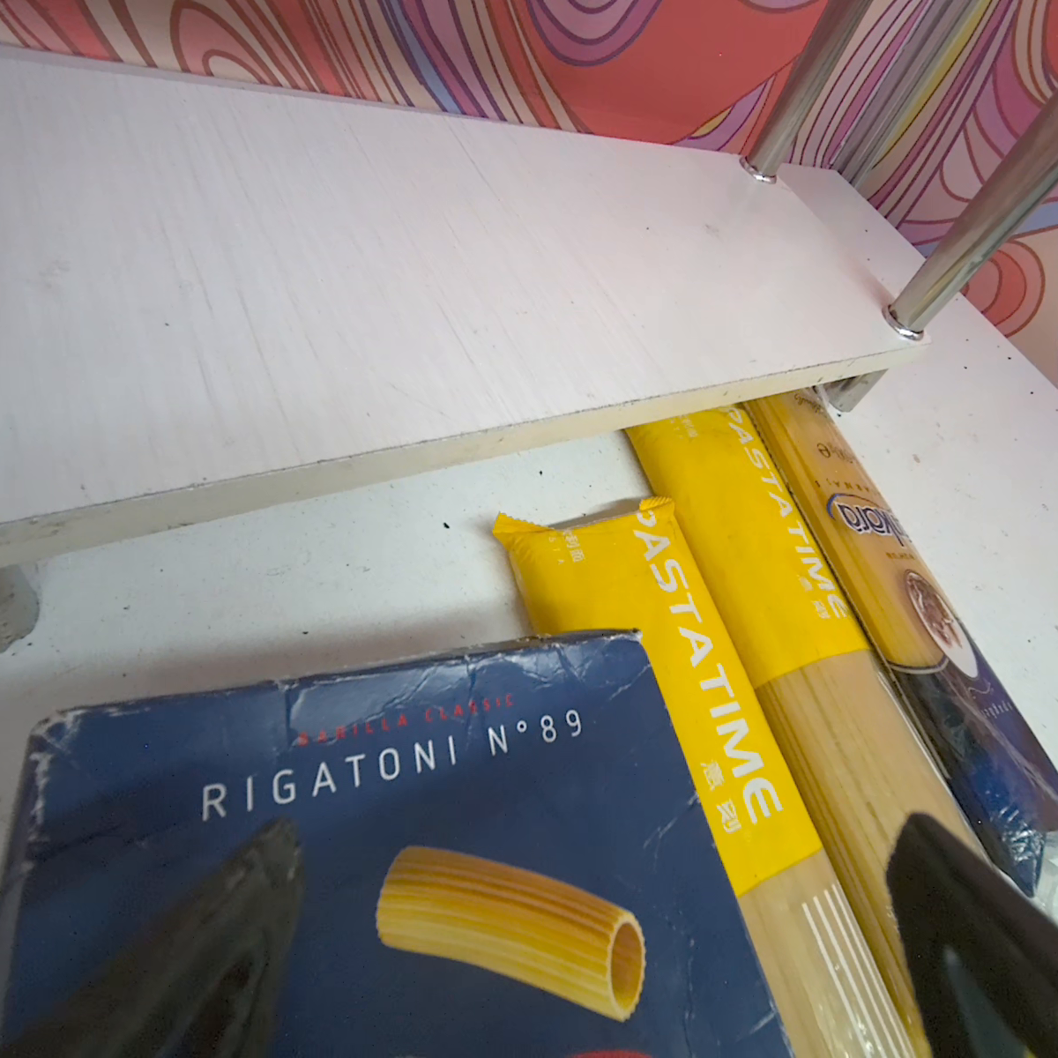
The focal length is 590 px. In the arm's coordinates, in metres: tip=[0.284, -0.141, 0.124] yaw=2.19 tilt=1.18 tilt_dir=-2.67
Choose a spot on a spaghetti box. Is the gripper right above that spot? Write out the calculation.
Spaghetti box: at (403, 857)
Spot straight below the gripper: (506, 911)
Error right in the image ≈ -0.024 m
Error up in the image ≈ 0.008 m
Image right, in the arm's axes = (cos(yaw), sin(yaw)) = (cos(2.19), sin(2.19)) = (-0.580, 0.814)
Image up, in the arm's axes = (-sin(yaw), cos(yaw)) = (-0.814, -0.580)
Move = error right × image right + error up × image up = -0.024 × (-0.580, 0.814) + 0.008 × (-0.814, -0.580) = (0.007, -0.024) m
New position = tip + move = (0.284, -0.141) + (0.007, -0.024) = (0.291, -0.165) m
Distance to move = √(0.007² + (-0.024)²) = 0.025 m
Lined up (within 0.02 m)? 0.025 ≥ 0.02, so no
